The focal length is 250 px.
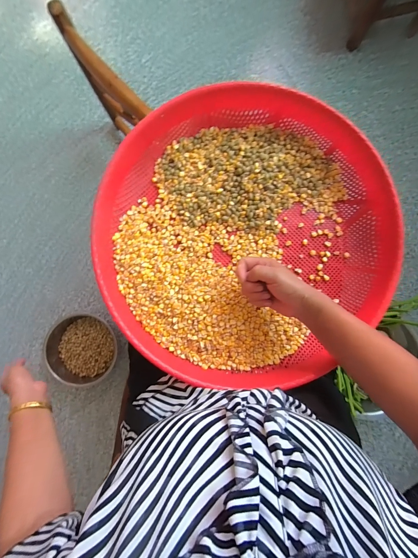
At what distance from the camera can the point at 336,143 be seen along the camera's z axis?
0.425 meters

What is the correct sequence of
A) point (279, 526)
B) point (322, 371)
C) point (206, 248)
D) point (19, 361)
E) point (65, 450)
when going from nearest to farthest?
point (279, 526) → point (322, 371) → point (206, 248) → point (19, 361) → point (65, 450)

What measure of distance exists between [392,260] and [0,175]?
1.133 m

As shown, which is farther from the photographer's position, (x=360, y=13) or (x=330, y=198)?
(x=360, y=13)

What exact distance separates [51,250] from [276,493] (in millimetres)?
916

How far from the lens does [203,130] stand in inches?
17.40

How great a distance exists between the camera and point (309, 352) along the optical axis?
42.0cm

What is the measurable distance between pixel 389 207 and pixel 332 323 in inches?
8.42

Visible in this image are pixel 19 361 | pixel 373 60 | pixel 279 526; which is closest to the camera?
pixel 279 526

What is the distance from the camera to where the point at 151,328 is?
0.410 metres

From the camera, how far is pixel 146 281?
0.410 metres

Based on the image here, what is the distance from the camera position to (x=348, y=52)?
876 mm

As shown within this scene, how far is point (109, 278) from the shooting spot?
0.389m

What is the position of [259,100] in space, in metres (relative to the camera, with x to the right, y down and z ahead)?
(0.084, -0.297, 0.418)

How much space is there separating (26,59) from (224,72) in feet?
2.254

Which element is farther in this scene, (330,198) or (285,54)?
(285,54)

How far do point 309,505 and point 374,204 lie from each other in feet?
1.381

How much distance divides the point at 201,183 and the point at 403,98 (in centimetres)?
93.8

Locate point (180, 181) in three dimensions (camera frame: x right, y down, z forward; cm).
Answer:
(-4.9, -16.9, 43.5)

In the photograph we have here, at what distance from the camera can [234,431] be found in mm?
232

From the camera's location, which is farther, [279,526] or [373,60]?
[373,60]

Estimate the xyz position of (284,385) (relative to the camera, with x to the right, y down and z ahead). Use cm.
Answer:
(11.3, 16.0, 37.6)

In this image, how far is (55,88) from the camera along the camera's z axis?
86.9 cm
